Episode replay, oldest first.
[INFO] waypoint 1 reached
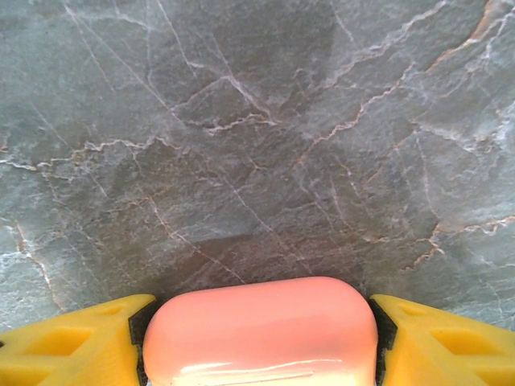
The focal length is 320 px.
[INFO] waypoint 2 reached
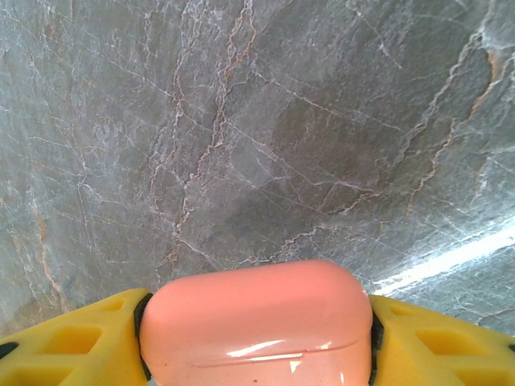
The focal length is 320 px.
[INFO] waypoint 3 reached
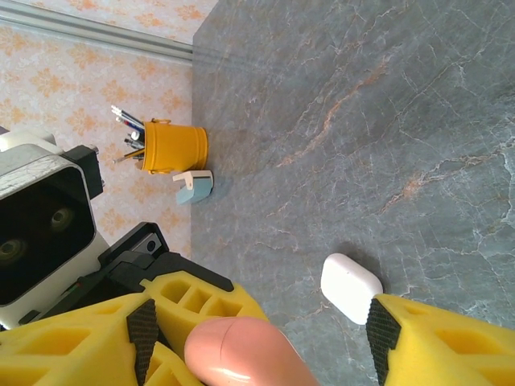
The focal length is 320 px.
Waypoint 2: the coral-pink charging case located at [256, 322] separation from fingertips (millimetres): 22
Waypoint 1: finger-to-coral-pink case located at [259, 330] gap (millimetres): 21
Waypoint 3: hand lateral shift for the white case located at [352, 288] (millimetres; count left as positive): -73
